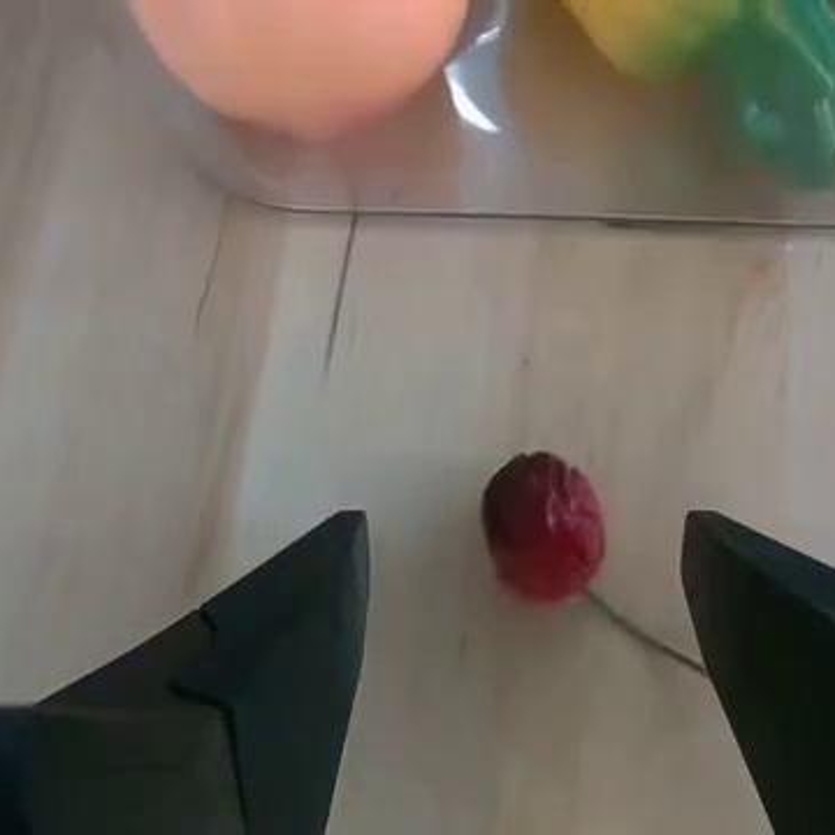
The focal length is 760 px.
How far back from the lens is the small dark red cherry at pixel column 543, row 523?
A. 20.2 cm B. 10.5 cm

B. 10.5 cm

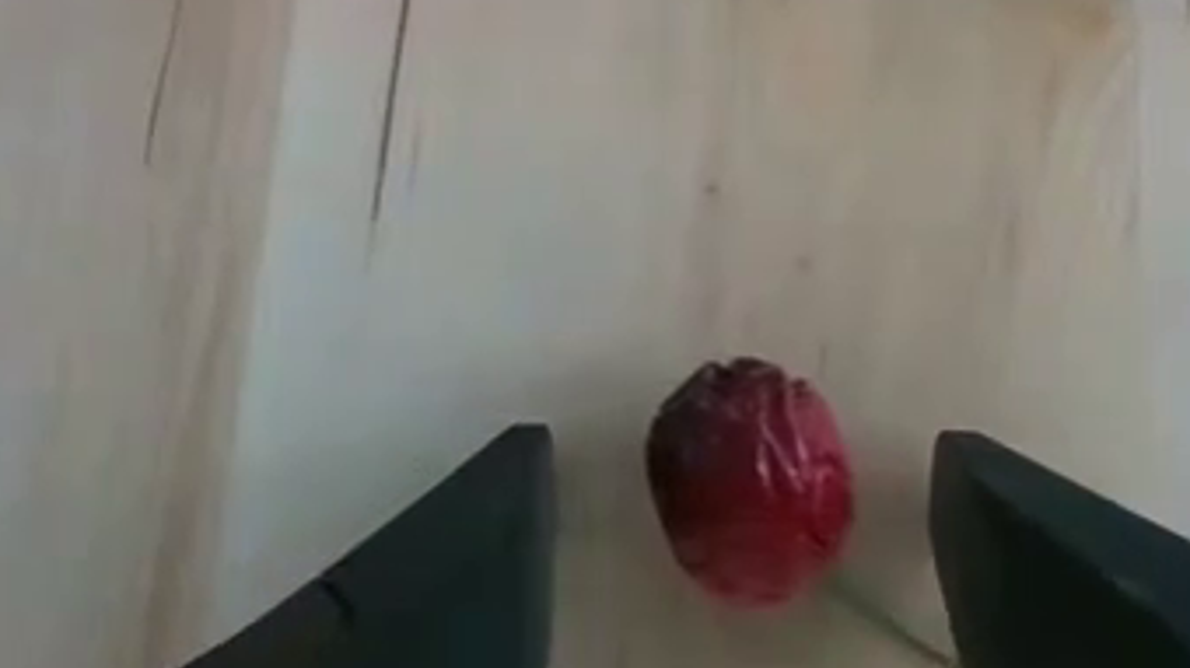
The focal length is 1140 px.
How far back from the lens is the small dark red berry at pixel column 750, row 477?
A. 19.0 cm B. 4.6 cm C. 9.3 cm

C. 9.3 cm

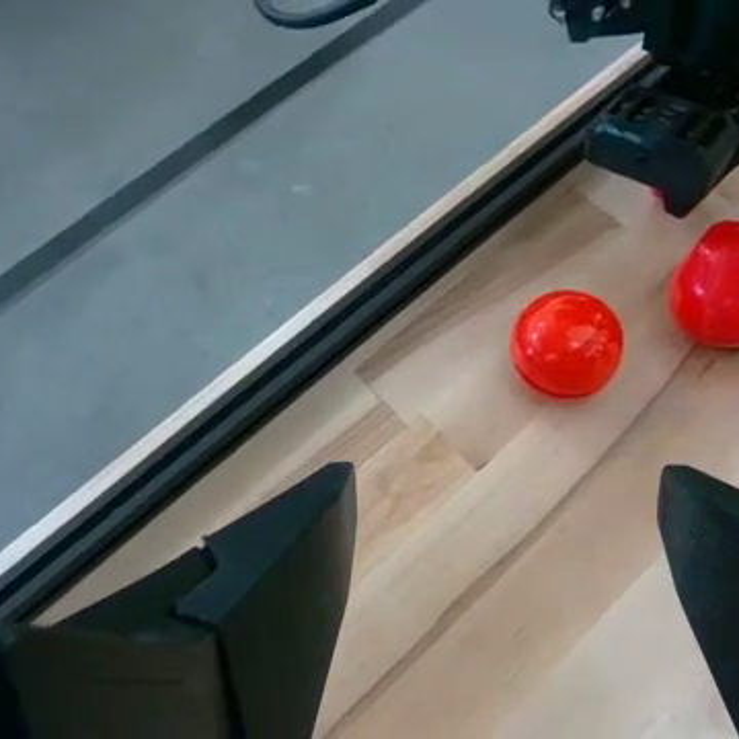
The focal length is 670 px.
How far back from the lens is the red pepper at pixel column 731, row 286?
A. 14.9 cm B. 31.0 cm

B. 31.0 cm

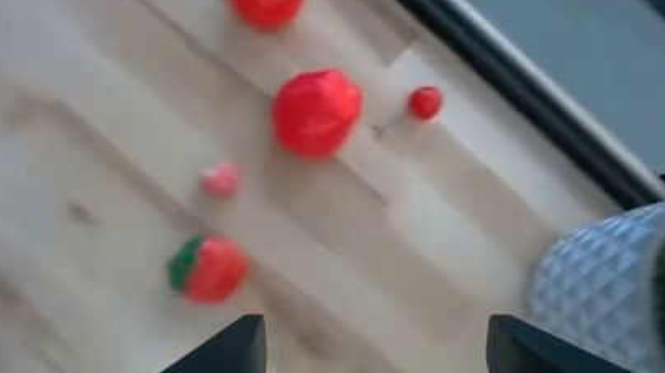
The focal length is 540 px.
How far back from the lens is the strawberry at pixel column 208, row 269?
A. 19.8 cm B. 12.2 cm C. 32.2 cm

C. 32.2 cm

